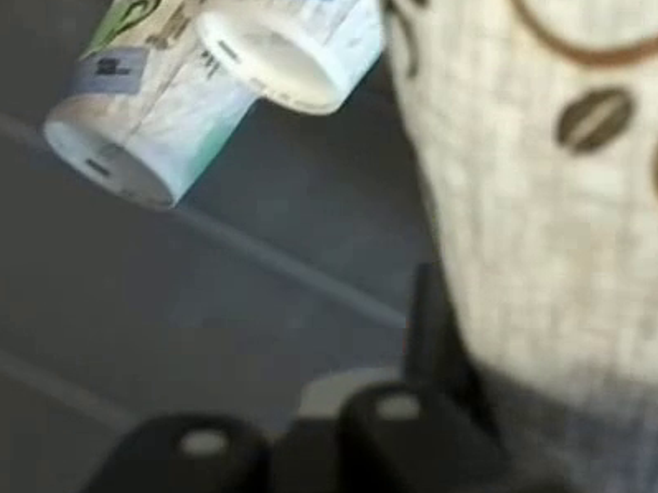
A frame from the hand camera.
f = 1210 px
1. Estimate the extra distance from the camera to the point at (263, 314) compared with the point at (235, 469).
517 millimetres.
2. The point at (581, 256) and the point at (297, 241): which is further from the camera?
The point at (297, 241).
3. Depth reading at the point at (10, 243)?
637 millimetres.
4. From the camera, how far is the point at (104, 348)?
624 millimetres.
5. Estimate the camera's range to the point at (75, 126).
584 millimetres.
